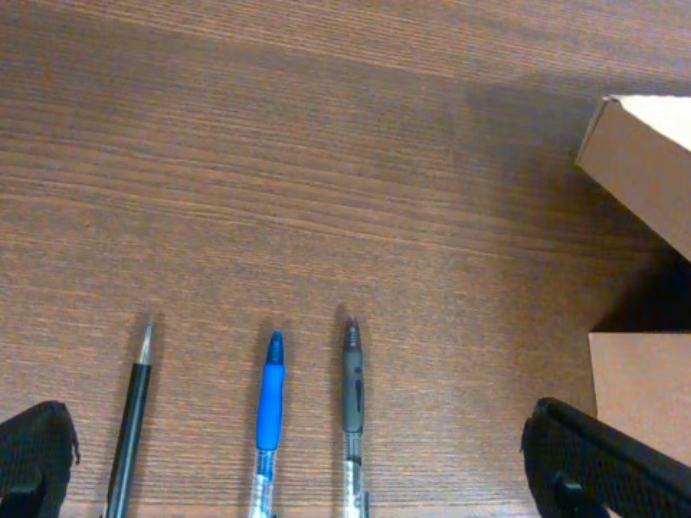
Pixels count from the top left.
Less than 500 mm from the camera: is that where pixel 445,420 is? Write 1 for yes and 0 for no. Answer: 1
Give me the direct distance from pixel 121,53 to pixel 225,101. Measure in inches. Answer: 2.4
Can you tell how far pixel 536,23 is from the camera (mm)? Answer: 304
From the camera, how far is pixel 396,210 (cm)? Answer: 26.6
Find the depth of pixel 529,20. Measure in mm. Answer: 303
